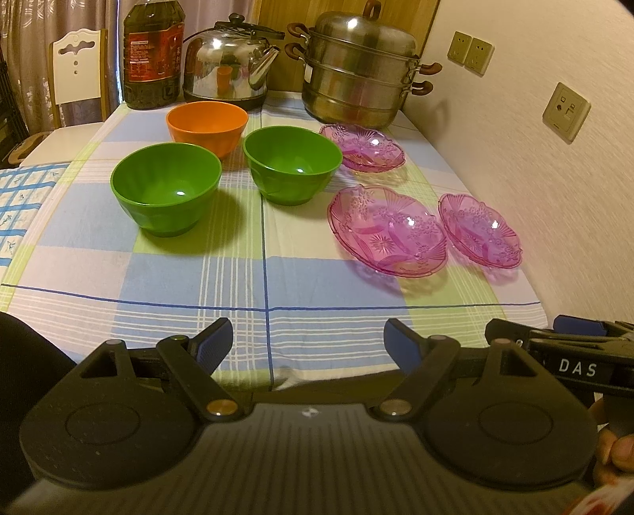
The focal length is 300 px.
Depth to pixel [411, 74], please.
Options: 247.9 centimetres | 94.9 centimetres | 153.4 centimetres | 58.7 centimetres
58.7 centimetres
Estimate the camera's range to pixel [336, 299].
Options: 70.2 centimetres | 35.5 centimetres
35.5 centimetres
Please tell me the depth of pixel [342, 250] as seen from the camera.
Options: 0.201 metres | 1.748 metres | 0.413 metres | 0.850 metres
0.413 metres
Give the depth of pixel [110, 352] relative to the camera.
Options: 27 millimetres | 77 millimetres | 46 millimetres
77 millimetres
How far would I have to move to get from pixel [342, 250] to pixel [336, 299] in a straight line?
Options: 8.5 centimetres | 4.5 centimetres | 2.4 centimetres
8.5 centimetres
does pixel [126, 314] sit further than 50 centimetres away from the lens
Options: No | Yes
No
